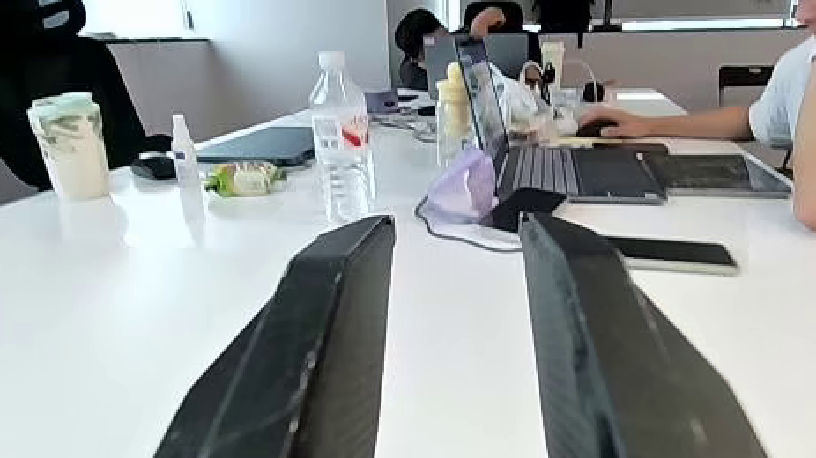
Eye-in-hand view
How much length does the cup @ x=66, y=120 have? 15.4 cm
